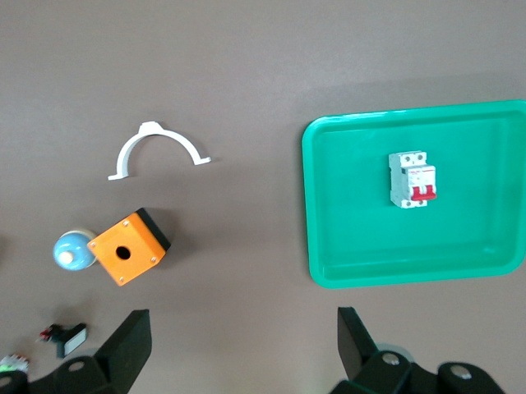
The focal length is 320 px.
### To put the boxy white circuit breaker dead centre, is aiming the camera a bit more to the left the correct fix?
(A) yes
(B) no
B

### After a pan to centre the boxy white circuit breaker that goes twice as far as needed, on which side of centre does the boxy white circuit breaker end up, left or right?
(A) right
(B) left
B

### If this picture were projected onto a translucent screen, which side would the green tray at (367, 241) be on for someone watching from behind it: left or right?
(A) left
(B) right
A

